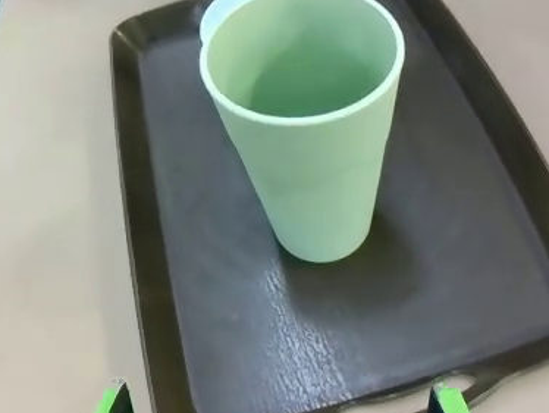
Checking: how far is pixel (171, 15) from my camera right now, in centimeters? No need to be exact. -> Approx. 47 centimeters.
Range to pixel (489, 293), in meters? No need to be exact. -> Approx. 0.32 meters.
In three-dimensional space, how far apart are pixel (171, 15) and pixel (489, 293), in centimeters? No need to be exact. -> Approx. 36 centimeters.
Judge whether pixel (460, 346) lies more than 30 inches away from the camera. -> No.
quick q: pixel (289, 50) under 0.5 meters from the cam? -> Yes.
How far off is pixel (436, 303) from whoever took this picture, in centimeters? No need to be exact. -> Approx. 32 centimeters.
